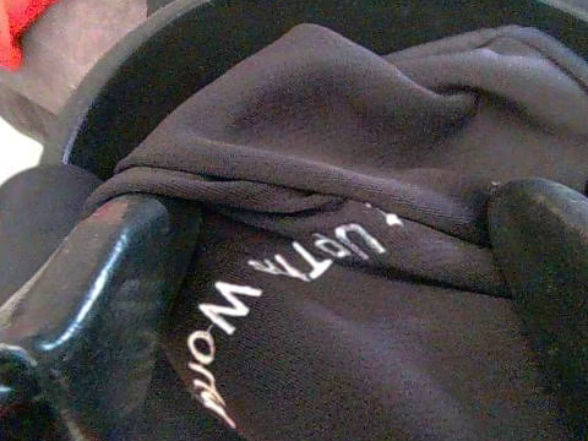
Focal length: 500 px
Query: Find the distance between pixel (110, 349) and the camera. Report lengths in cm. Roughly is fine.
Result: That's 7 cm.
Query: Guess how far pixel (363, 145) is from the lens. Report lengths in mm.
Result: It's about 118 mm away.
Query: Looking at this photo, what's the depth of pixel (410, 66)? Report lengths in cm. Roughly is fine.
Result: Around 13 cm.
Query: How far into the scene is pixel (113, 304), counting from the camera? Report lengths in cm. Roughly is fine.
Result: Its depth is about 7 cm.
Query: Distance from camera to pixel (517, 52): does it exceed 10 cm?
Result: yes
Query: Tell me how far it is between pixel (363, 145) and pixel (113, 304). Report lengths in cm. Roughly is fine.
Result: Roughly 7 cm.
